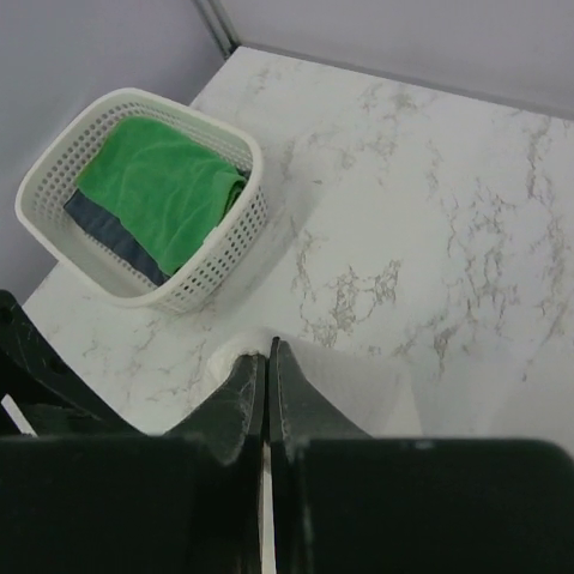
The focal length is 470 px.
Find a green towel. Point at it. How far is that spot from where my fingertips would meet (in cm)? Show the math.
Where the fingertips would meet: at (268, 353), depth ≈ 14.9 cm
Green towel: at (165, 185), depth ≈ 61.0 cm
Forward = object depth - fingertip depth = 61.0 - 14.9 = 46.1 cm
Right of the fingertips ≈ -14.0 cm
Down from the fingertips ≈ -15.4 cm
Total distance = √(forward² + right² + down²) = √(46.1² + (-14.0)² + (-15.4)²) = 50.6 cm
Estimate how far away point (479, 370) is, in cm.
40.8
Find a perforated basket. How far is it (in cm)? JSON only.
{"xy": [46, 187], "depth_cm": 66.1}
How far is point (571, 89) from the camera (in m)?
0.474
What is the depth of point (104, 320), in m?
0.598
